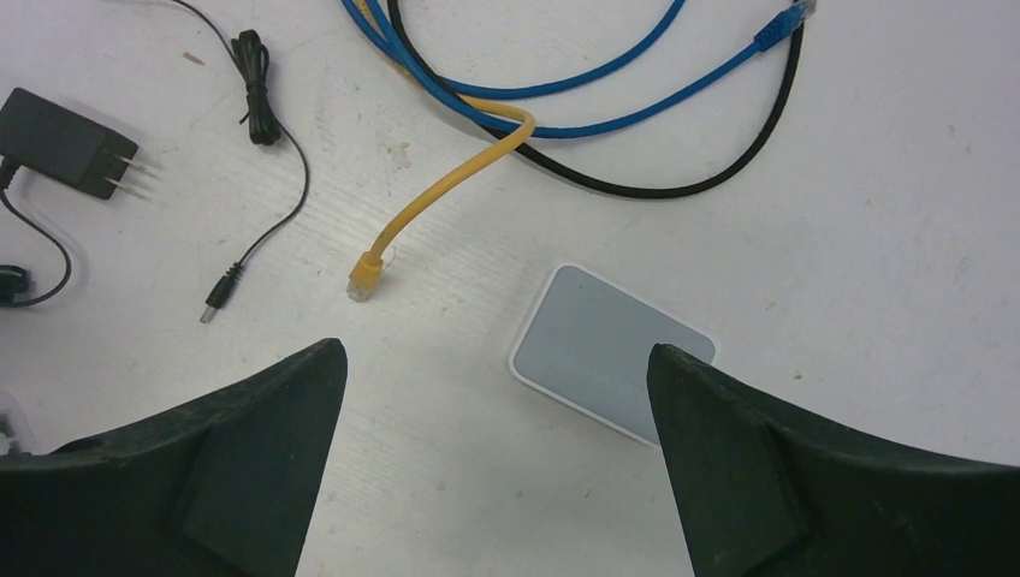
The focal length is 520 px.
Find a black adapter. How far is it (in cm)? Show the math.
Location: (61, 144)
Edge pixels: (48, 175), (76, 113)
Span in the image = √((76 - 48)² + (175 - 113)²) = 68 px
Real span ≈ 3.4 cm
Distance = focal length × real span / span in the image = 520 × 3.4 / 68 = 26.0 cm
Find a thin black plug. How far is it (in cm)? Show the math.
Location: (224, 287)
Edge pixels: (202, 322), (241, 263)
Span in the image = √((241 - 202)² + (322 - 263)²) = 71 px
Real span ≈ 3.8 cm
Distance = focal length × real span / span in the image = 520 × 3.8 / 71 = 27.8 cm
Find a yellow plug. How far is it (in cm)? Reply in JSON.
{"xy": [366, 271], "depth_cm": 25.2}
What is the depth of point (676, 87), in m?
0.32
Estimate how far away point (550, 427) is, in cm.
29.4
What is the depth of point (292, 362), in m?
0.12
